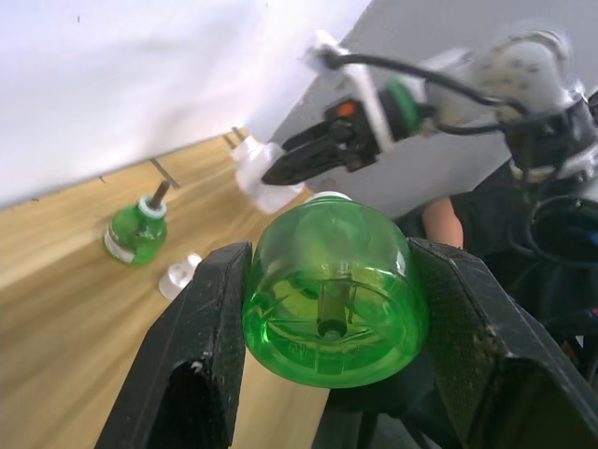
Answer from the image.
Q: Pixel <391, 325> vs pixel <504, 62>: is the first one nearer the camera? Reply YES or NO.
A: YES
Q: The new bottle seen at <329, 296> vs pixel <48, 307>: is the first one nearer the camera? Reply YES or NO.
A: YES
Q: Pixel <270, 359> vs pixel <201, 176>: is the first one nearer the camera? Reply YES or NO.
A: YES
